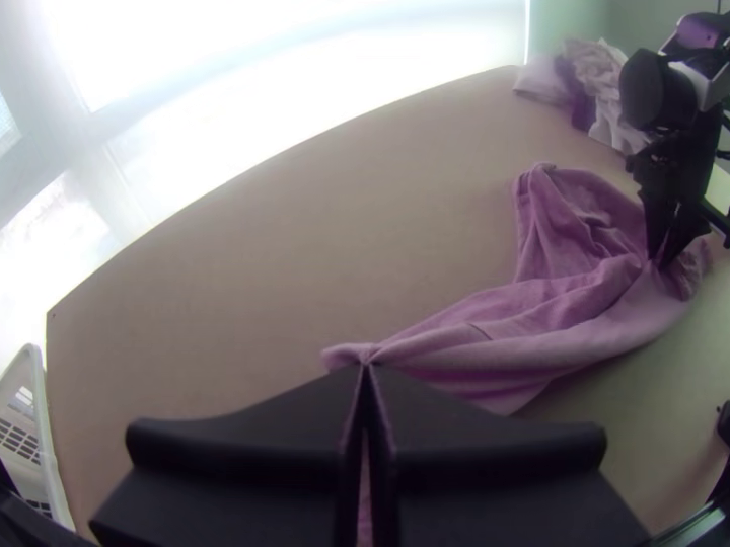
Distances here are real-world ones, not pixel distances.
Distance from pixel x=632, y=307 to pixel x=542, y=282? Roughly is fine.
0.10 metres

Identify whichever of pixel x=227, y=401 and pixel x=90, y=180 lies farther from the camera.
Pixel x=90, y=180

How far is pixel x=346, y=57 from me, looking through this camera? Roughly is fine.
0.66 metres

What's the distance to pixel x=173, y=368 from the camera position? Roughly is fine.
0.32 metres

